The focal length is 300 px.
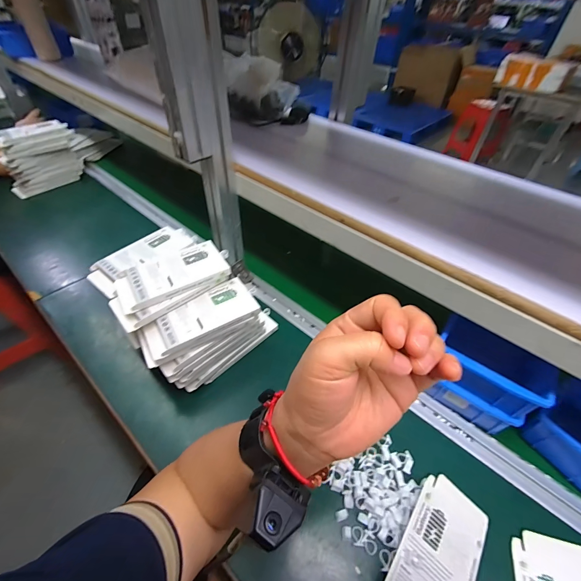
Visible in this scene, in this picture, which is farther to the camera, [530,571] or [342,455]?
[530,571]

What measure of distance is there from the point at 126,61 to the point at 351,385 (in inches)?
34.29

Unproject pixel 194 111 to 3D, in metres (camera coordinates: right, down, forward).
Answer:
(-0.127, -0.237, 0.403)

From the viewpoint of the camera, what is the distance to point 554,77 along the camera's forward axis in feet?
6.102

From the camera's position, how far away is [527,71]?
1.920 metres

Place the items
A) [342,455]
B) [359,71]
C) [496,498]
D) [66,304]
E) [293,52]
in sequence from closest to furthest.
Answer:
[342,455], [496,498], [66,304], [359,71], [293,52]

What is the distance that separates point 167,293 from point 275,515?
30.7 centimetres

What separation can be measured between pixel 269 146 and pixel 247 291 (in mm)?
377

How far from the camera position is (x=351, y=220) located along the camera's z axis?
402mm

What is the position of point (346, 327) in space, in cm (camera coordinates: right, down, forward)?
(3.9, 2.6, 20.9)

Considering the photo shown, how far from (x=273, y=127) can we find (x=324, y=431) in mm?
624

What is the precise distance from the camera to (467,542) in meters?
0.339

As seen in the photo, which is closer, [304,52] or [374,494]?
[374,494]

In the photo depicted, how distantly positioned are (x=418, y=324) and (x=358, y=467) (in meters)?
0.293

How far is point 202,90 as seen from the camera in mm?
397

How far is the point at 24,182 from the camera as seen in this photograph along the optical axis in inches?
30.34

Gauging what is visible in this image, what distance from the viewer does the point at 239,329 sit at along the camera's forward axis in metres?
0.440

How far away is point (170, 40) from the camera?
1.124 ft

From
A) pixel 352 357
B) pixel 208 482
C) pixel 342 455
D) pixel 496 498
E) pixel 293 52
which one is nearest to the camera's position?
pixel 352 357

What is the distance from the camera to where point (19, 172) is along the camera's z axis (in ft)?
2.480

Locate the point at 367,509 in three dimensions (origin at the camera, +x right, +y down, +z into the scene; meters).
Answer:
(0.092, 0.259, 0.358)

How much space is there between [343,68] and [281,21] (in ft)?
3.982

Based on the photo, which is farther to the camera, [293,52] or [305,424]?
[293,52]
